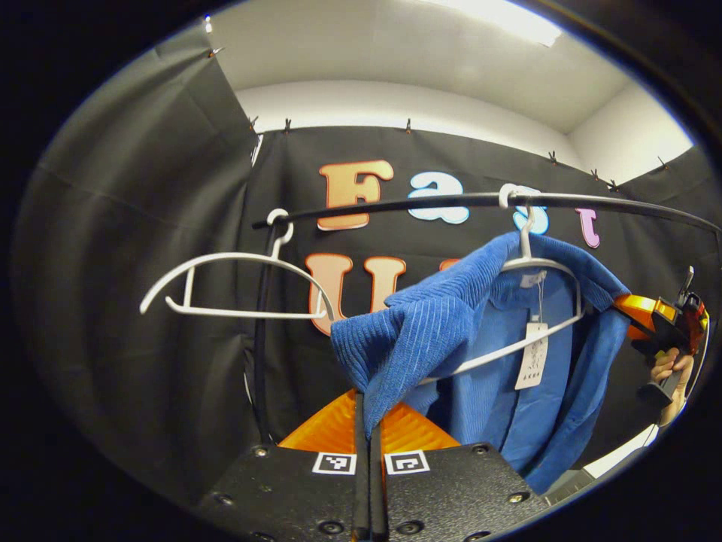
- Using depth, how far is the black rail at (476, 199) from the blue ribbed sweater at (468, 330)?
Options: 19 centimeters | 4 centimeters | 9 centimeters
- 19 centimeters
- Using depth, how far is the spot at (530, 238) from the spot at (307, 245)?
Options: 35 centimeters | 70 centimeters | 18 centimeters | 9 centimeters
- 70 centimeters
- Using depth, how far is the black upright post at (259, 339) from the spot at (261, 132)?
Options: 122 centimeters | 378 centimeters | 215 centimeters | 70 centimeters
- 122 centimeters
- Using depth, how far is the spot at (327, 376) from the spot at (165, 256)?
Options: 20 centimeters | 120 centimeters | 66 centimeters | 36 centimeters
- 66 centimeters
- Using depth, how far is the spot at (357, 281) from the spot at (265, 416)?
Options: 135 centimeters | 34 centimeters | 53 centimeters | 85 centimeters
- 53 centimeters
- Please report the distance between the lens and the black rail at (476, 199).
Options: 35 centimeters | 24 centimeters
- 24 centimeters
